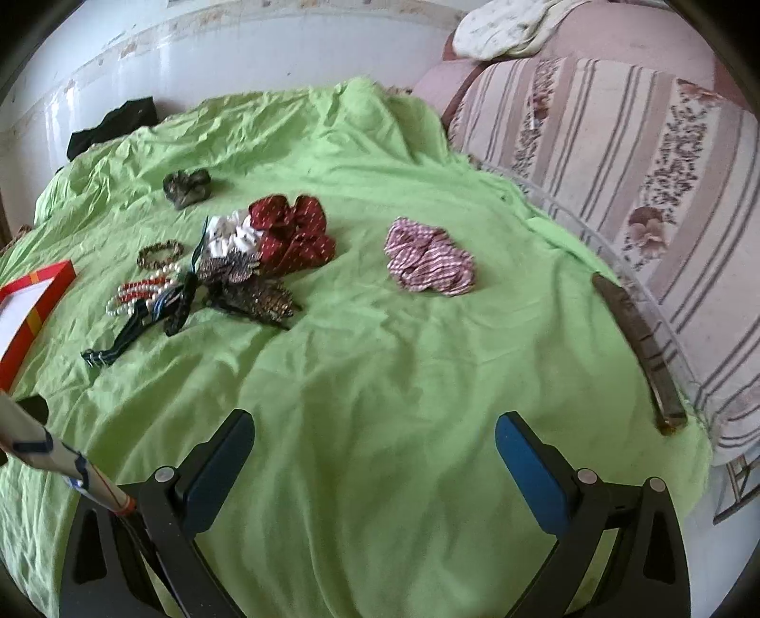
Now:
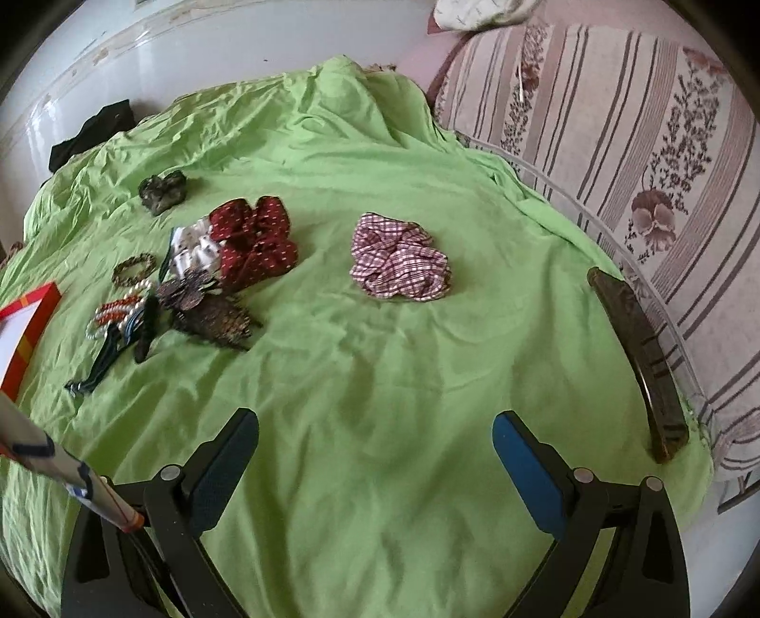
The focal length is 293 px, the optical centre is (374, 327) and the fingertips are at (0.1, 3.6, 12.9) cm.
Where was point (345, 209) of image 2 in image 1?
[371, 217]
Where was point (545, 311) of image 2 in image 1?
[555, 310]
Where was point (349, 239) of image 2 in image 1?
[381, 240]
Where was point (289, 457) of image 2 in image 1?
[344, 417]
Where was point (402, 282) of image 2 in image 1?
[436, 276]
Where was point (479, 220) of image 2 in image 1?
[493, 233]
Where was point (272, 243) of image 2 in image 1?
[313, 236]
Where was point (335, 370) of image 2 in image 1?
[380, 346]
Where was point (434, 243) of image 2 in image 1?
[459, 247]
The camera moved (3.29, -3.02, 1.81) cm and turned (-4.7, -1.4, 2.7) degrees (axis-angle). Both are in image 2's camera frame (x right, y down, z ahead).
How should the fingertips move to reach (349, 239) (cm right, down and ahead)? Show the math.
In image 1: (381, 240)
Lens distortion: small
Without the rotation = (381, 240) rotated by (4.7, 1.4, -2.7) degrees = (384, 213)
Parallax in x = 384 - 349 = 35 px
Pixels from centre = 384 - 374 = 10 px
Depth = (focal length * move right - pixels from centre * move ahead) / parallax = (293 * 3.29 - 10 * 1.81) / 35 = (963.97 - 18.1) / 35 = 945.87 / 35 = 27.0 cm
Right of the camera: about -2.4 cm
Down from the camera: about -8.4 cm
From the fingertips = (right, down, depth) - fingertips = (-2.4, -8.4, 27.0) - (0.1, 3.6, 12.9) = (-2.5, -12.0, 14.1) cm
Between the fingers? no
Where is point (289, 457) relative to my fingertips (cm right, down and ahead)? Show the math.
In image 1: (344, 417)
Lens distortion: too large to triangulate
Estimated depth: about 13.7 cm
Right of the camera: about -4.5 cm
Down from the camera: about 6.8 cm
From the fingertips = (right, down, depth) - fingertips = (-4.5, 6.8, 13.7) - (0.1, 3.6, 12.9) = (-4.6, 3.2, 0.8) cm
Between the fingers? no
